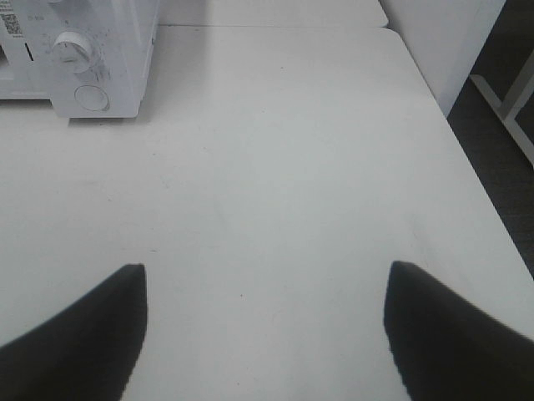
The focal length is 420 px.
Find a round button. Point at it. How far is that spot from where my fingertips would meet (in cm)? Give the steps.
Where the fingertips would meet: at (267, 293), depth ≈ 12.0 cm
Round button: at (92, 98), depth ≈ 47.6 cm
Forward = object depth − fingertip depth = 47.6 − 12.0 = 35.6 cm
Right of the fingertips ≈ -19.8 cm
Down from the fingertips ≈ -12.9 cm
Total distance = √(forward² + right² + down²) = √(35.6² + (-19.8)² + (-12.9)²) = 42.7 cm
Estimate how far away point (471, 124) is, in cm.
170.6
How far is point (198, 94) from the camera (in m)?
0.566
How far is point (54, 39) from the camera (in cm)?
41.8
